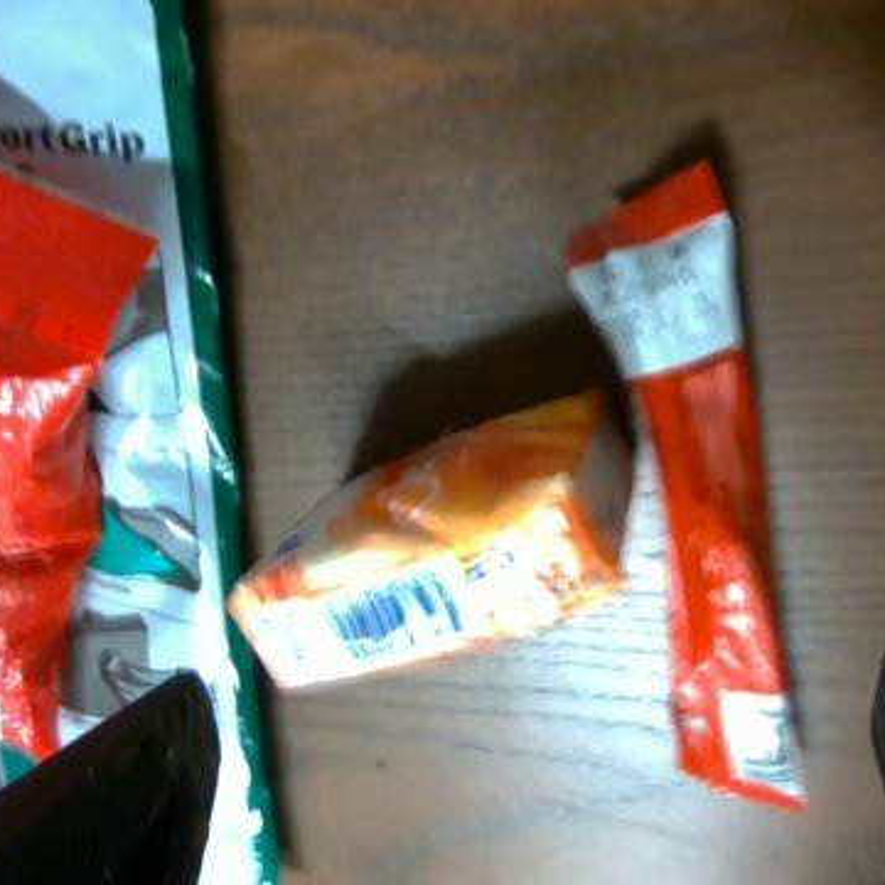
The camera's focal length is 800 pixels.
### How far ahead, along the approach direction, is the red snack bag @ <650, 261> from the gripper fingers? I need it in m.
~0.08 m.

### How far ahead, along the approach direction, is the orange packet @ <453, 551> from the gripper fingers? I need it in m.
~0.05 m.

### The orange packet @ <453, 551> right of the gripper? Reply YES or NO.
NO.

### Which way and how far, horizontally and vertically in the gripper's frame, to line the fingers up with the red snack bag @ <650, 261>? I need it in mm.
23 mm to the right, 39 mm up.

